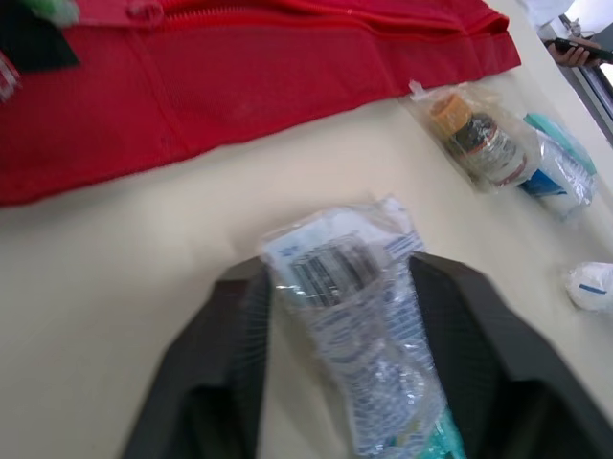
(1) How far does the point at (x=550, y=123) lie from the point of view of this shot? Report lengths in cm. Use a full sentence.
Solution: The camera is separated from the point at (x=550, y=123) by 28 cm.
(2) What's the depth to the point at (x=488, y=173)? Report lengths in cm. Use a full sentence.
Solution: The point at (x=488, y=173) appears at a camera distance of 20 cm.
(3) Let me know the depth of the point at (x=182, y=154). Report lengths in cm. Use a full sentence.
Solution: In camera coordinates, the point at (x=182, y=154) has a depth of 10 cm.
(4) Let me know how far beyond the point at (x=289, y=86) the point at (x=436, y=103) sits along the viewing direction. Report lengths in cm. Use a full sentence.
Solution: Seen from the camera, the point at (x=436, y=103) lies further off than the point at (x=289, y=86) by about 7 cm.
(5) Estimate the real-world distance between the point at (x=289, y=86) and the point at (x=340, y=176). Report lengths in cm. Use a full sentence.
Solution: distance from the point at (x=289, y=86) to the point at (x=340, y=176) is roughly 4 cm
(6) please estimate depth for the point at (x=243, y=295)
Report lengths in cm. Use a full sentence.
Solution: The camera's distance to the point at (x=243, y=295) comes out to 7 cm.
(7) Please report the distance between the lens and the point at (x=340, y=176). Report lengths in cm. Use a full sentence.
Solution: The point at (x=340, y=176) has a depth from the camera of 14 cm.
